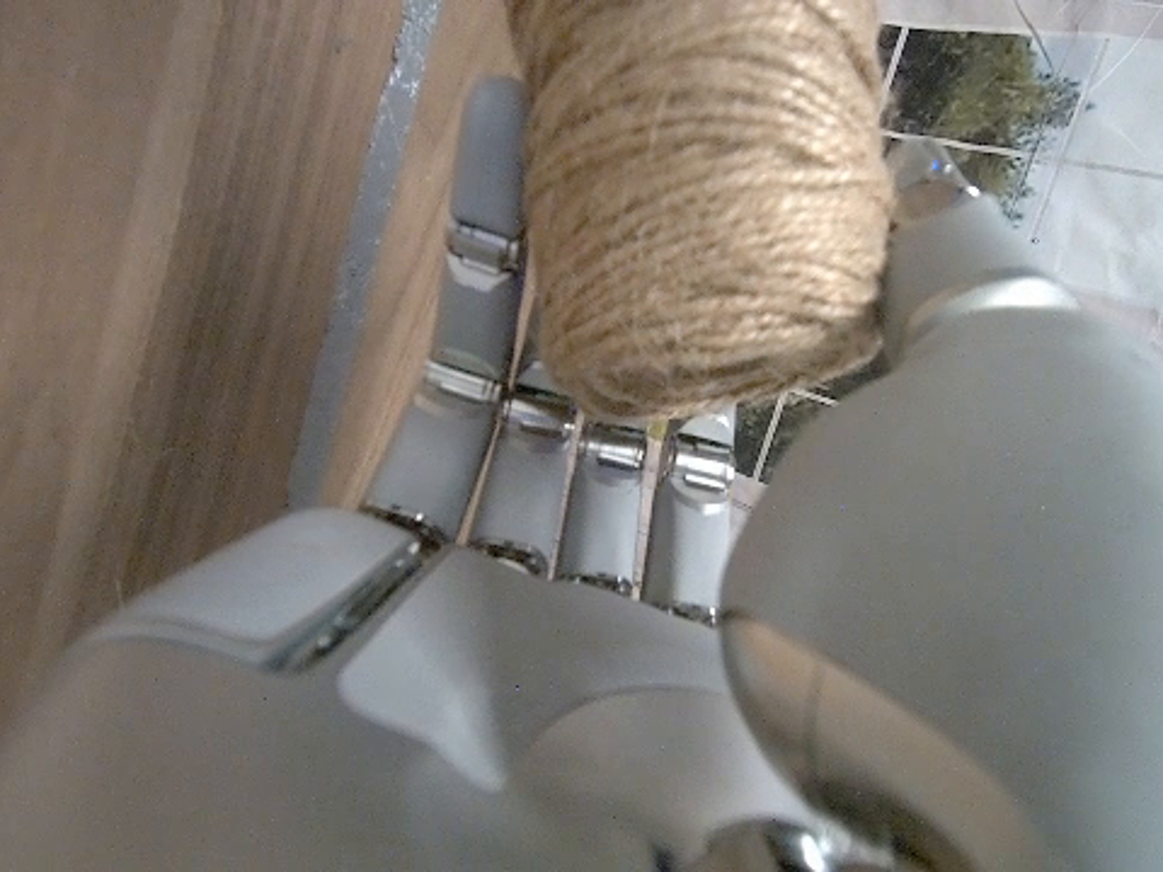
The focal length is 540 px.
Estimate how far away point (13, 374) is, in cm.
16.1
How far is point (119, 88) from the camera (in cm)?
16.1
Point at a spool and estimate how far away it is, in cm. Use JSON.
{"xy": [703, 168], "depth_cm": 7.7}
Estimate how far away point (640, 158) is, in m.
0.08
